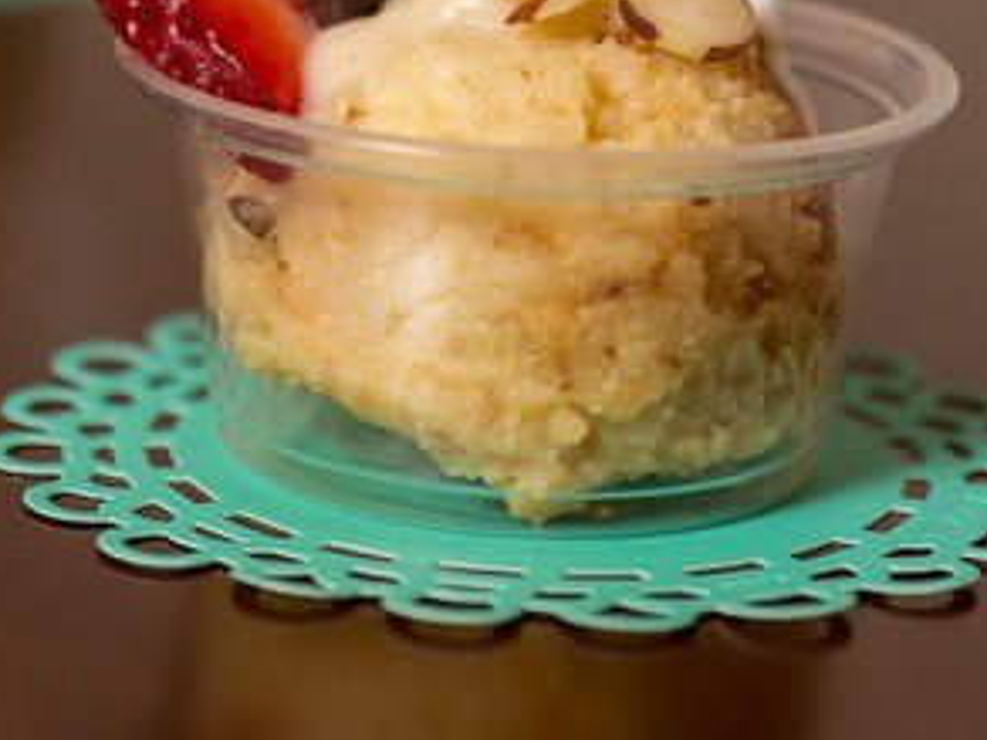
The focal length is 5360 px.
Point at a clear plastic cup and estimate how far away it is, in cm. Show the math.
Position in the image: (545, 299)
Edge pixels: (214, 346), (863, 258)
Span in pixels = sqrt((863 - 214)**2 + (346 - 258)**2) = 655 px
Real span ~ 5.2 cm
Distance from the camera = focal length * real span / span in pixels = 5360 * 5.2 / 655 = 42.6 cm
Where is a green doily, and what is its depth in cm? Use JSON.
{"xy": [762, 569], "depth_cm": 42.3}
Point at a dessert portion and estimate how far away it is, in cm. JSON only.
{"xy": [471, 65], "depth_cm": 43.0}
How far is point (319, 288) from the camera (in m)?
0.431
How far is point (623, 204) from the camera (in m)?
0.421
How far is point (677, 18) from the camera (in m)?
0.434
